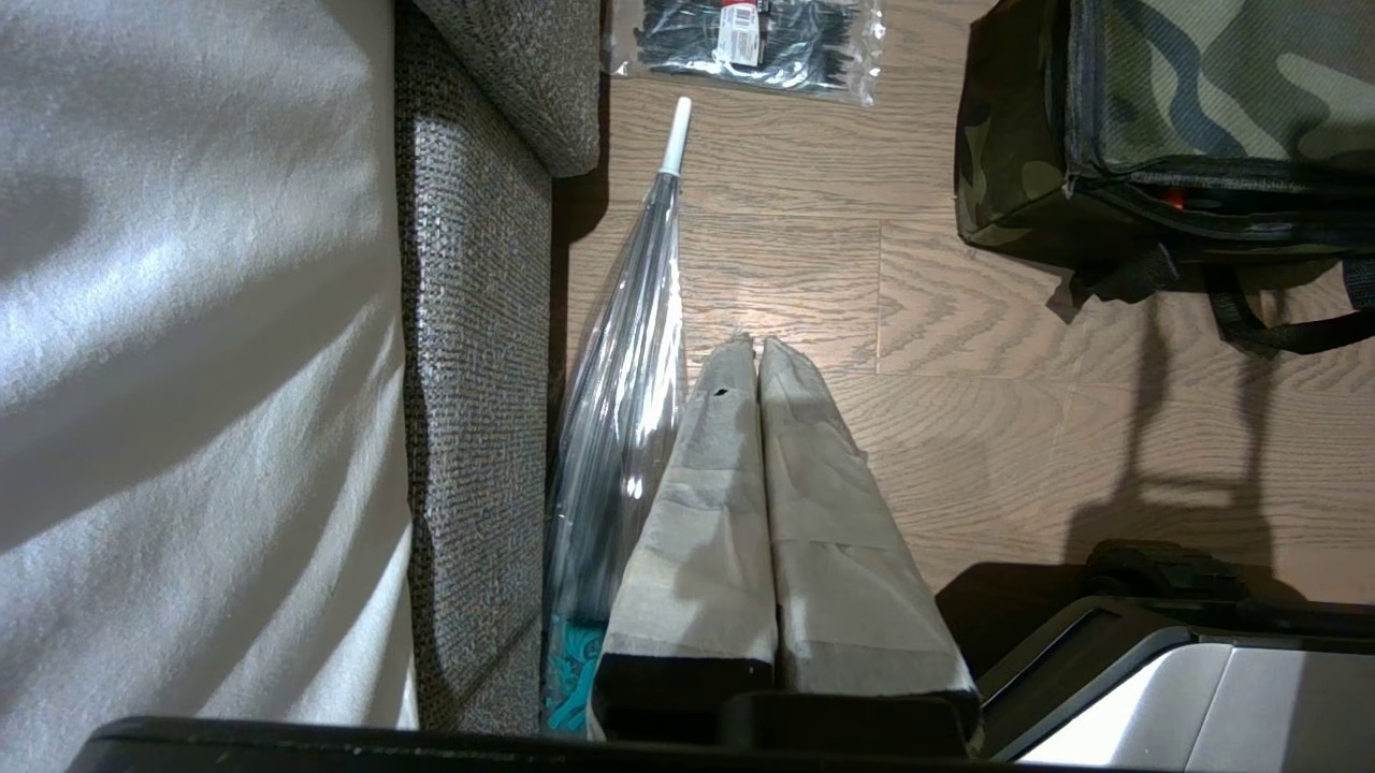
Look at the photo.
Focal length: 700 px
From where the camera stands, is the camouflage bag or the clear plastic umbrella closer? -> the camouflage bag
